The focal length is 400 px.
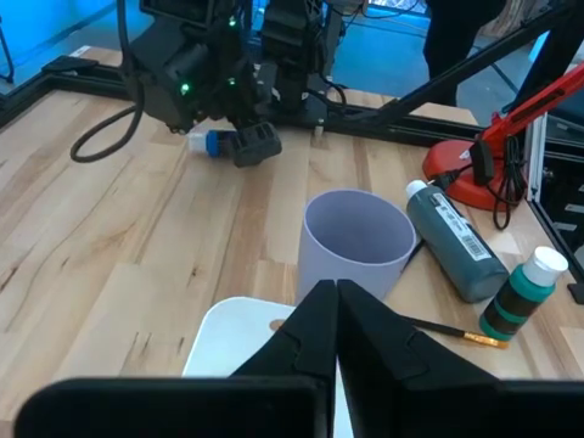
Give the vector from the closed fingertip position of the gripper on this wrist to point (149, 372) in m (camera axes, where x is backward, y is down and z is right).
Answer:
(-0.193, 0.097, -0.123)

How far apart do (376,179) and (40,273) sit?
404 mm

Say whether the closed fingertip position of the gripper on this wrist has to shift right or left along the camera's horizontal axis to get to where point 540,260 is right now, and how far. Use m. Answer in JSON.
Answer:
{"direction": "right", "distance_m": 0.187}

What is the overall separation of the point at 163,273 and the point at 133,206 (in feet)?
0.35

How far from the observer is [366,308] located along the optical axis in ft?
0.28

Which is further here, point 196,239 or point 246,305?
point 196,239

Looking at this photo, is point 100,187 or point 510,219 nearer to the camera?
point 100,187

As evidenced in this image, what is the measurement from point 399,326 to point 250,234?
36.1 centimetres

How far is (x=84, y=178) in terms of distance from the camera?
466 mm

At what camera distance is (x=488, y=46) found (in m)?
0.54

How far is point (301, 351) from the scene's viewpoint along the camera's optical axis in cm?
6.5

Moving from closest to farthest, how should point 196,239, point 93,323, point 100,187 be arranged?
point 93,323 → point 196,239 → point 100,187

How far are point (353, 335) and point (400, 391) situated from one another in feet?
0.08

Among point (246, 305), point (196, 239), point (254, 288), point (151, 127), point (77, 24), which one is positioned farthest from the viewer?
point (77, 24)

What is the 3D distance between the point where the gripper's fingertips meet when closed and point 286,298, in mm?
268

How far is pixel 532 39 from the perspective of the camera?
1.714 feet

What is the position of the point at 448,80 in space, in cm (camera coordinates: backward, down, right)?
(-56.6, -20.2, 22.9)

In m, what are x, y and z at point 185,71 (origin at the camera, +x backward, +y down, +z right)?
(-0.343, -0.127, -0.091)

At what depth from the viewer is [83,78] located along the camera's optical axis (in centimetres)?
62.2

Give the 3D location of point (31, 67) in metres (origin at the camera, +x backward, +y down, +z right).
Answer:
(-2.481, -0.936, -1.610)

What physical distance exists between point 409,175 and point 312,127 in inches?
6.62

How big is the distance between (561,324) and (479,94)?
3.11 m

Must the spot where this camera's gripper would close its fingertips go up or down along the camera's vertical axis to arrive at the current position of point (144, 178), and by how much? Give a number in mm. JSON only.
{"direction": "up", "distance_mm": 69}

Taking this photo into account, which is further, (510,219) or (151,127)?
(151,127)

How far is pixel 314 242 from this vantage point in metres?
0.25

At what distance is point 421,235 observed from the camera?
448mm

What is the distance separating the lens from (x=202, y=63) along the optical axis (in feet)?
1.18
